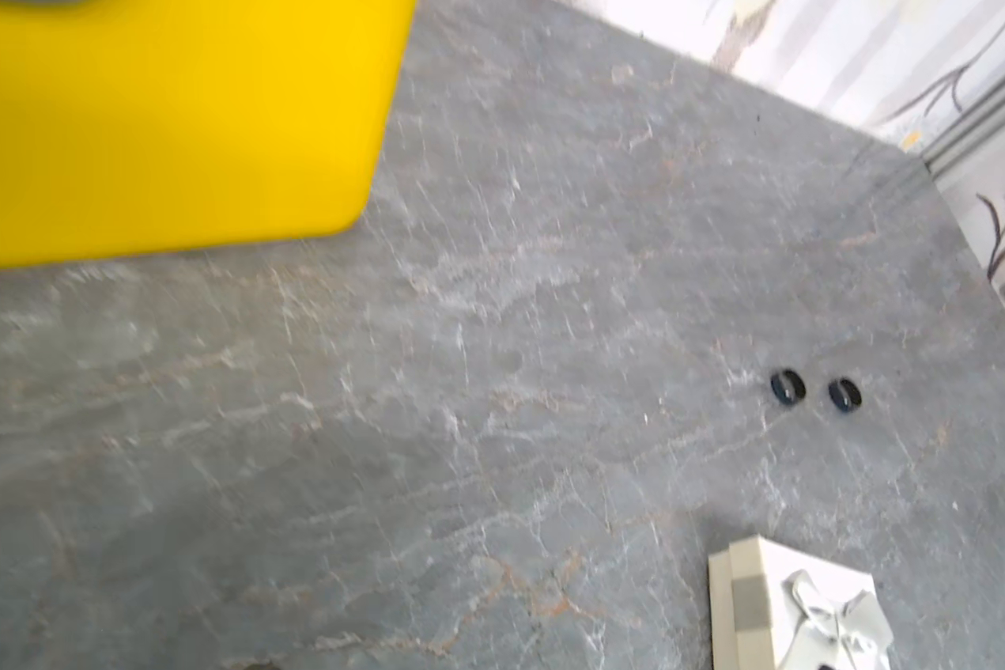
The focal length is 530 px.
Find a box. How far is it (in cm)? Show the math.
Position in the image: (799, 637)
Edges: (711, 650), (891, 642)
Span in the image = √((891 − 711)² + (650 − 642)²) = 180 px
Actual span ≈ 7.7 cm
Distance from the camera = focal length × actual span / span in the image = 530 × 7.7 / 180 = 22.7 cm
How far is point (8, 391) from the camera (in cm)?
16.2
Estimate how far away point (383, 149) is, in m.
0.268
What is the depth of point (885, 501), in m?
0.336
